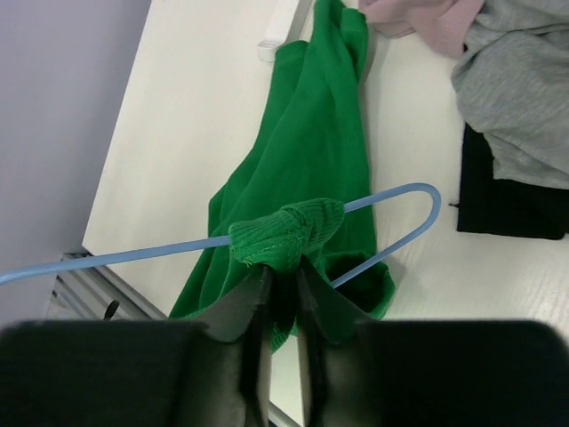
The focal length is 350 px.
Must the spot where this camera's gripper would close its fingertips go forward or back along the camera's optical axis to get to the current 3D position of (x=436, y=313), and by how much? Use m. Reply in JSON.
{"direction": "forward", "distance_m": 0.120}

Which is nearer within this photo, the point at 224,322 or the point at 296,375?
the point at 224,322

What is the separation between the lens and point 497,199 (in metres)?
0.24

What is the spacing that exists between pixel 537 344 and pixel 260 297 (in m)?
0.07

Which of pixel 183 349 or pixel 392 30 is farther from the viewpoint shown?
pixel 392 30

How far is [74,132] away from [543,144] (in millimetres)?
620

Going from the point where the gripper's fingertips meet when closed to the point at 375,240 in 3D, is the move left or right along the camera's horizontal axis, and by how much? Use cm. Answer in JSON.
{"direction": "right", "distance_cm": 7.7}

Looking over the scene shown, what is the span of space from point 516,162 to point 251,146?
0.853ft

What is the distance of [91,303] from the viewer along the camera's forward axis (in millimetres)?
544

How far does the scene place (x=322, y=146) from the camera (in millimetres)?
317

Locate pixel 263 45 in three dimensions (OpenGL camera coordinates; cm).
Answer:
(-2.6, 18.3, -37.0)

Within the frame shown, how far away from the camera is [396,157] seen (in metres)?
0.30

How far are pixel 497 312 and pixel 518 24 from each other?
190mm

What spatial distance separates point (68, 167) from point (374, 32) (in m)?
0.52

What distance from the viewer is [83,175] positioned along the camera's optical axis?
59.4 cm

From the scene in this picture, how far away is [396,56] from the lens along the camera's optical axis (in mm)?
310

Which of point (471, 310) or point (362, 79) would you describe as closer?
point (471, 310)

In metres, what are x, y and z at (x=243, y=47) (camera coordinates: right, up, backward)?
(-0.055, 0.206, -0.421)

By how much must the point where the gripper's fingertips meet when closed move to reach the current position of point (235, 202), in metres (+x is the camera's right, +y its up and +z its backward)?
(-0.052, 0.035, -0.205)

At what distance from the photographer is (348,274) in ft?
0.93

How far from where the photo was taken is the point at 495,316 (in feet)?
0.81

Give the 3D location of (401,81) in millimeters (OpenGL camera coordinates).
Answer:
(100, 120, -305)

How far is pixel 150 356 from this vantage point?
0.106 ft

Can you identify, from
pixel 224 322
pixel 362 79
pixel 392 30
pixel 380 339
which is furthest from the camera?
pixel 362 79

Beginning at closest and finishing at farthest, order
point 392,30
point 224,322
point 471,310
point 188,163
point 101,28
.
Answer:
1. point 224,322
2. point 471,310
3. point 392,30
4. point 188,163
5. point 101,28

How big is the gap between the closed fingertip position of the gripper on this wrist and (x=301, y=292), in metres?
0.04

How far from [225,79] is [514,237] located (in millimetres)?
355
